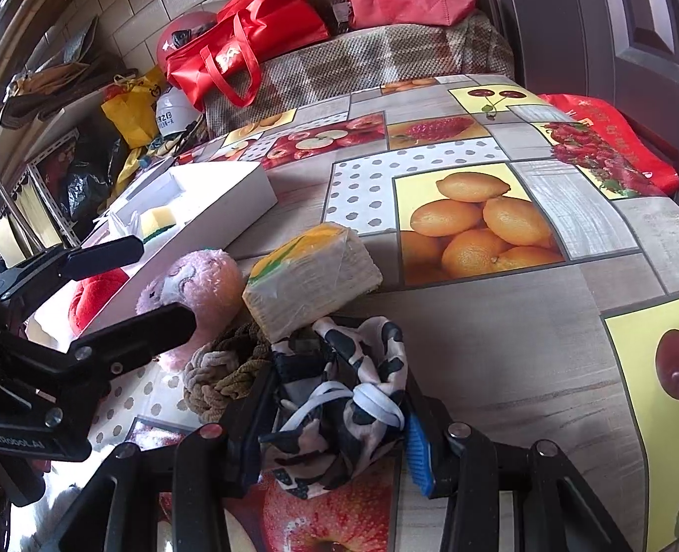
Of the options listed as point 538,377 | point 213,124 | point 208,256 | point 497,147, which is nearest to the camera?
point 538,377

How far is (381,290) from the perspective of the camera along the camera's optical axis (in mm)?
165

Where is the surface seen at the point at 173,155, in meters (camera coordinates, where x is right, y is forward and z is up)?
(-0.483, 0.756, 0.362)

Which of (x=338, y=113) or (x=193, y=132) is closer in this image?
(x=338, y=113)

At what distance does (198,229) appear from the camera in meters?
0.222

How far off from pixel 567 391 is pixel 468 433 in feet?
0.201

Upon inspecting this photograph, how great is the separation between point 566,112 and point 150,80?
118.3 centimetres

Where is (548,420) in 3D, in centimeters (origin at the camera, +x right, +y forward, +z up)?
(8.2, 8.9, -5.5)

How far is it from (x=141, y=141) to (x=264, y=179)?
88.8 cm

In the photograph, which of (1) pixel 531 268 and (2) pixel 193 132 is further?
(2) pixel 193 132

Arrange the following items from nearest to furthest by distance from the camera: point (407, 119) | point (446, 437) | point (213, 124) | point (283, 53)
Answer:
point (446, 437)
point (407, 119)
point (283, 53)
point (213, 124)

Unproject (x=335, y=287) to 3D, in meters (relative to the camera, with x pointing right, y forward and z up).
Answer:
(-0.002, 0.116, -0.005)

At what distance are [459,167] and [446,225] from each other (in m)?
0.078

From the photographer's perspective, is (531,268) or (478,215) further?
(478,215)

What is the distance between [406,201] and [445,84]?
13.58 inches

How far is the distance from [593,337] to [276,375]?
0.141 metres

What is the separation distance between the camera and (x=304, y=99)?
626 millimetres

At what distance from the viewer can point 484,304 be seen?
13.8 cm

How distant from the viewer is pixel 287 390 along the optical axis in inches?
4.22

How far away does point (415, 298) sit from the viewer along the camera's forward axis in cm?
15.4

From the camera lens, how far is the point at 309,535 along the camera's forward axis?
3.31 inches

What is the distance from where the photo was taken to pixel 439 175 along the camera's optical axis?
0.228m

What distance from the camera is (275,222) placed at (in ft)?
0.818
